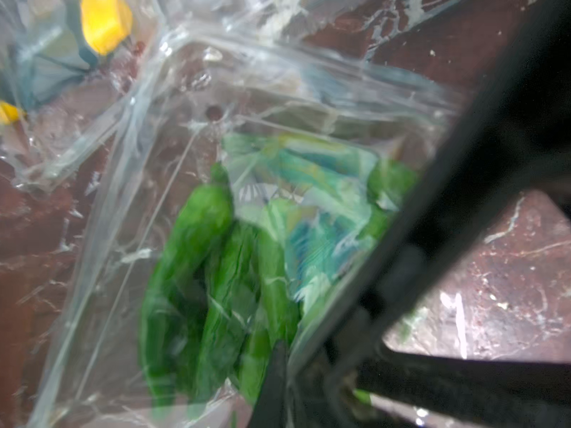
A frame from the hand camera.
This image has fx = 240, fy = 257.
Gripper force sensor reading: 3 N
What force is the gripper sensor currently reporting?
The gripper force sensor is reporting 3 N.
how far apart pixel column 73, row 241 and the container @ column 155, row 122
Give it in cm.
9.3cm
what is distance of the container @ column 155, row 122 to the camera
Give it in cm.
15.9cm
the depth at pixel column 73, row 241? Give it in cm.
16.3cm
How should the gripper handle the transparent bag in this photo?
It should grasp the plastic gently by a loose edge so that the contents are not crushed.
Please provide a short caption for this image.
Green vegetables in a clear plastic bag
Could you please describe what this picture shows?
The picture shows long green vegetables, resembling chili peppers, in a clear plastic bag on a reddish-brown marbled surface, with a dark gripper part in the foreground.
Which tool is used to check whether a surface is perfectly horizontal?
A spirit level
